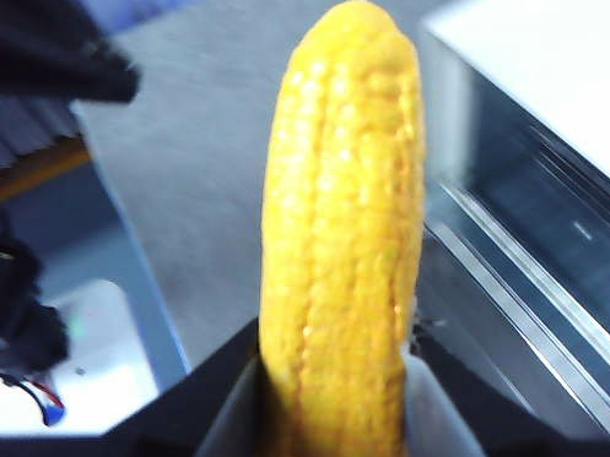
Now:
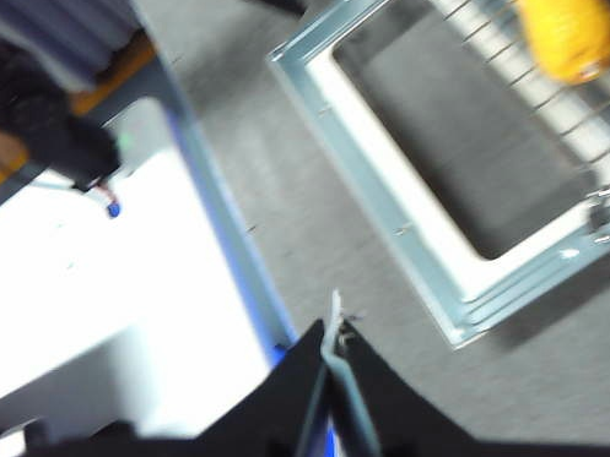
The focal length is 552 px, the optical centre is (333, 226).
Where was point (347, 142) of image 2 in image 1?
hidden
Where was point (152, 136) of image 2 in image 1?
[112, 325]
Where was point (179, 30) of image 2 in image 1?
[159, 214]
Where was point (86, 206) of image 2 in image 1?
[12, 404]
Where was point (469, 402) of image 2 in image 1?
out of view
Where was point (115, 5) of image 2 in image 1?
[9, 127]
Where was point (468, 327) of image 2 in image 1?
out of view
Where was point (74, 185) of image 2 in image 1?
[4, 378]
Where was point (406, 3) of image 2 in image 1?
hidden
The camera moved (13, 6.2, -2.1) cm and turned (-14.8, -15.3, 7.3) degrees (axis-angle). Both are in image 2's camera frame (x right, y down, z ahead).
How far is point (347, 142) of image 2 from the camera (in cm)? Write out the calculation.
Same point in image 1: hidden, so can't triangulate
Depth ≈ 45.1 cm
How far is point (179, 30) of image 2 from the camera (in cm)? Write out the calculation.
Same point in image 1: (159, 214)
Lens distortion: small
With the camera's turn undone = (159, 214) rotated by (14.8, 15.3, -7.3) degrees = (300, 84)
Parallax in x = 300 - 179 = 121 px
Pixels from centre = 300 - 333 = -33 px
Depth = (focal length * move right - pixels from centre * move ahead) / parallax = (552 * 13 - (-33) * (-2.1)) / 121 = (7176 - 69.3) / 121 = 7106.7 / 121 = 58.7 cm
